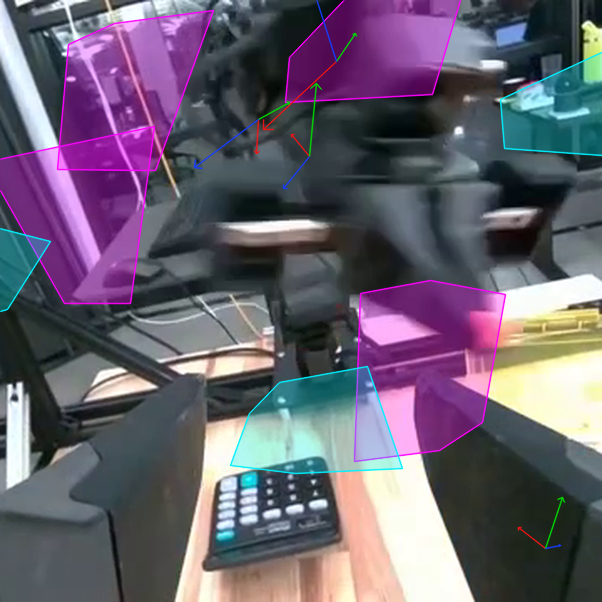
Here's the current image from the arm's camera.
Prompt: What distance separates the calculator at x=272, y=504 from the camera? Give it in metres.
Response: 0.500 metres

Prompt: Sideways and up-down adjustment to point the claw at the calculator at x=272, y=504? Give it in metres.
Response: 0.006 metres left, then 0.296 metres down

